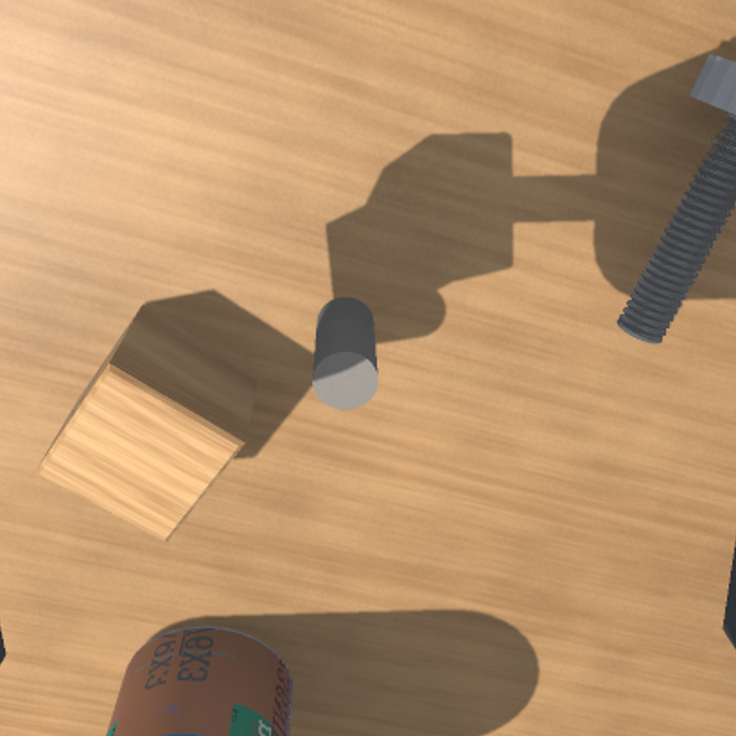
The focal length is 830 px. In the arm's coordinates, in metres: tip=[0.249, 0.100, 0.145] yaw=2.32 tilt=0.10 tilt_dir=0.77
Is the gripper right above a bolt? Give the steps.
Bolt: pixel (720, 182)
Where the gripper would land: (359, 362)
Offset right in the image: about 0.080 m
Offset up in the image: about 0.035 m
Image right, in the arm's axes = (cos(yaw), sin(yaw)) = (cos(2.32), sin(2.32)) = (-0.681, 0.732)
Image up, in the arm's axes = (-sin(yaw), cos(yaw)) = (-0.732, -0.681)
Move = offset right * image right + offset up * image up = 0.080 * (-0.681, 0.732) + 0.035 * (-0.732, -0.681) = (-0.080, 0.035) m
Target = tip + move = (0.249, 0.100) + (-0.080, 0.035) = (0.169, 0.135) m
Length of the move = sqrt((-0.080)^2 + 0.035^2) = 0.087 m
Lined up (within 0.02 m)? 0.087 >= 0.02, so no
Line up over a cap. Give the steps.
Cap: pixel (345, 354)
Where the gripper would land: (359, 362)
Offset right in the image: about -0.003 m
Offset up in the image: about 0.003 m
Image right, in the arm's axes = (cos(yaw), sin(yaw)) = (cos(2.32), sin(2.32)) = (-0.681, 0.732)
Image up, in the arm's axes = (-sin(yaw), cos(yaw)) = (-0.732, -0.681)
Move = offset right * image right + offset up * image up = -0.003 * (-0.681, 0.732) + 0.003 * (-0.732, -0.681) = (0.000, -0.004) m
Target = tip + move = (0.249, 0.100) + (0.000, -0.004) = (0.249, 0.096) m
Length of the move = sqrt(0.000^2 + (-0.004)^2) = 0.004 m
Lined up already (within 0.02 m)? 0.004 < 0.02, so yes
